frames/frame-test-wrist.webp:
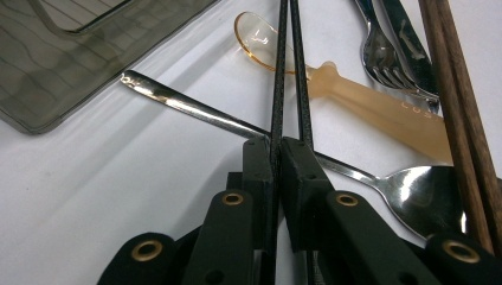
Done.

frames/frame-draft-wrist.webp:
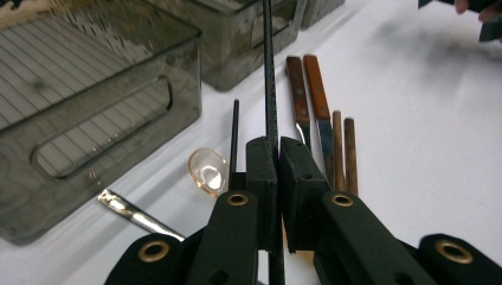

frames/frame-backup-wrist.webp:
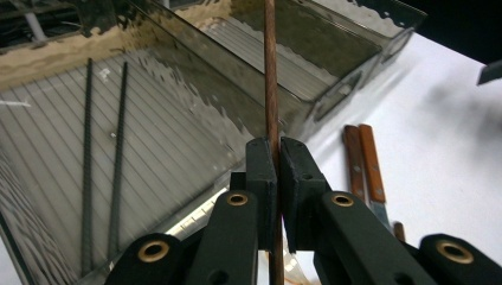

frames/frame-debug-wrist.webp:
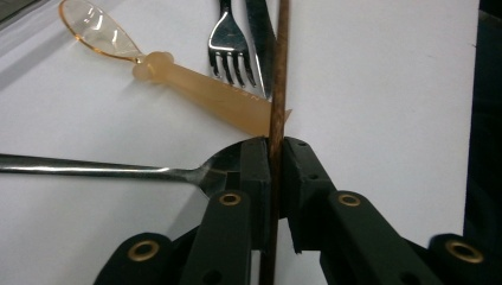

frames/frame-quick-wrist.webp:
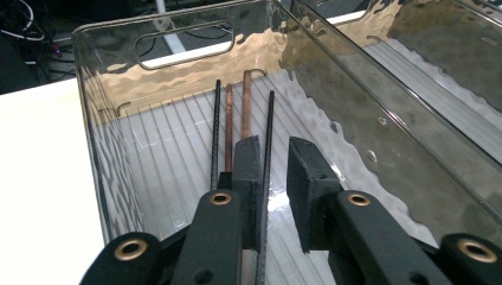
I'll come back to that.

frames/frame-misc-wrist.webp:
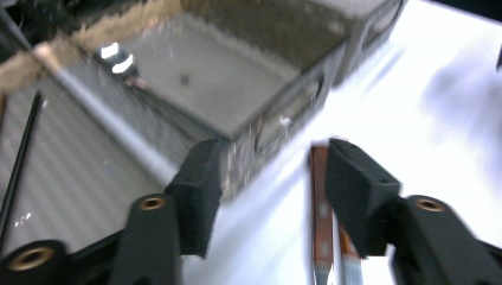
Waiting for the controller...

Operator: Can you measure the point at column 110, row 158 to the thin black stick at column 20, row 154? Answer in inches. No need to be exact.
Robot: 3 inches
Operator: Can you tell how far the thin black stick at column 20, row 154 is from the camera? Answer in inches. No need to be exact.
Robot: 8 inches
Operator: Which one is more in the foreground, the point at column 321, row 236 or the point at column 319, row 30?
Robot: The point at column 321, row 236
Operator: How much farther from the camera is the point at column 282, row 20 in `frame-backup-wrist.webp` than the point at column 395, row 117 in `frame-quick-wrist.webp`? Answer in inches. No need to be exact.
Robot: 8 inches
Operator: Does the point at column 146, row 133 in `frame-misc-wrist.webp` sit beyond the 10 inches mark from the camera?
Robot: No
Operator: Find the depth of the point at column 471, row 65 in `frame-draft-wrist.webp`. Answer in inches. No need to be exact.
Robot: 13 inches
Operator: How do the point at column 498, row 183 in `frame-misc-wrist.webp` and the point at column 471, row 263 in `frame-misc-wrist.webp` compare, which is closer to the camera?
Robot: The point at column 471, row 263 in `frame-misc-wrist.webp`
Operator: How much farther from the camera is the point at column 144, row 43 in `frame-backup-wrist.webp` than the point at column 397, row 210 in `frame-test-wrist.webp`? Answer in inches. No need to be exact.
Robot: 6 inches
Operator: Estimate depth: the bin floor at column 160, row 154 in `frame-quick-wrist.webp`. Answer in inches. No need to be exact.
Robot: 8 inches
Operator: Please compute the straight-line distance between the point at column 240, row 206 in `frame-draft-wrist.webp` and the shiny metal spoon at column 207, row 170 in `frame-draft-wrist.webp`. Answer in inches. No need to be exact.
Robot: 5 inches
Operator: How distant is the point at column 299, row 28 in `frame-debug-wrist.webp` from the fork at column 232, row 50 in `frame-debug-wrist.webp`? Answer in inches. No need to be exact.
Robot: 2 inches
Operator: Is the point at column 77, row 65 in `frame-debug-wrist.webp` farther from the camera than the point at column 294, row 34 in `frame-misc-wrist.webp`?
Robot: No
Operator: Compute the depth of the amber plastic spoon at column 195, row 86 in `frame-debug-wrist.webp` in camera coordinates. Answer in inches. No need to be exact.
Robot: 5 inches
